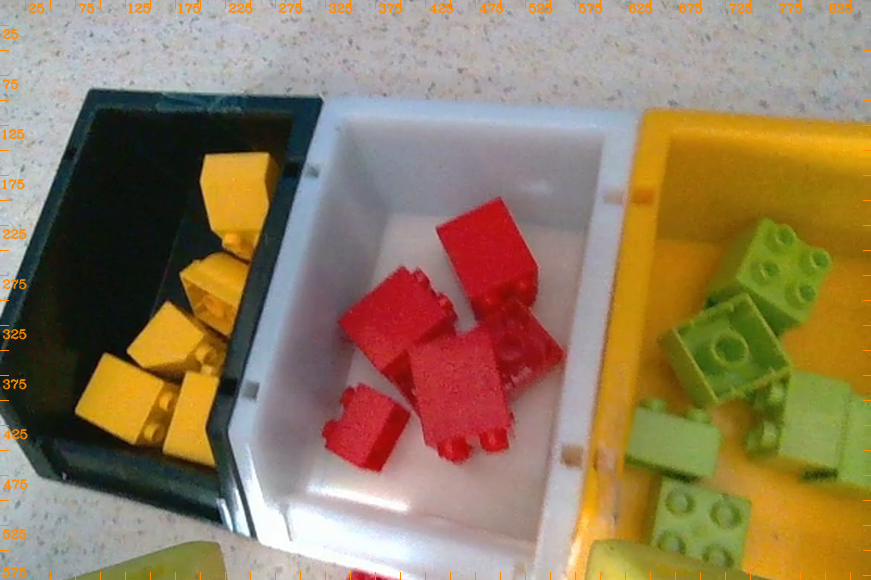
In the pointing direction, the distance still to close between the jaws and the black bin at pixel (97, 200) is 208 millimetres.
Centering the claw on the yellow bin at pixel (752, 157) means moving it 118 millimetres to the right and 46 millimetres up.
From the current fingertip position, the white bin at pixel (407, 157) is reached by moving 3 millimetres to the right, 39 millimetres up and 184 millimetres forward.
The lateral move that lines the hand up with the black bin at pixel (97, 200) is 143 millimetres to the left.
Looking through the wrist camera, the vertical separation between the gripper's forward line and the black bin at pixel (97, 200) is 17 millimetres up.
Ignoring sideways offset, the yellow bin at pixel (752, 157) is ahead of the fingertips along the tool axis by 136 millimetres.
